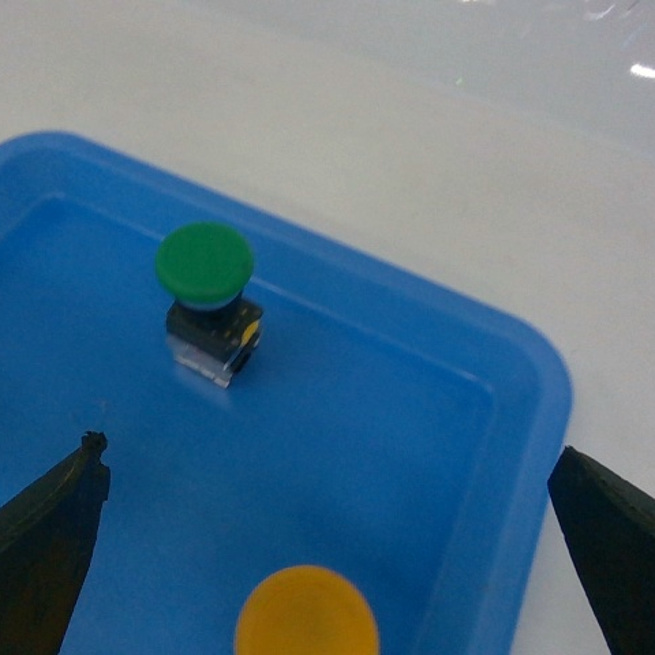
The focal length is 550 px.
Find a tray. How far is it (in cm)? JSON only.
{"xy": [381, 411], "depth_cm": 26.6}
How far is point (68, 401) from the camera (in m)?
0.26
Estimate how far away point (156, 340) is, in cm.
28.2
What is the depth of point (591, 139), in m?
0.39
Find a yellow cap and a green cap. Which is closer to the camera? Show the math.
Yellow cap: at (307, 616), depth ≈ 14.9 cm
Green cap: at (202, 261), depth ≈ 21.5 cm
Compare the depths: 14.9 < 21.5
Closer: yellow cap
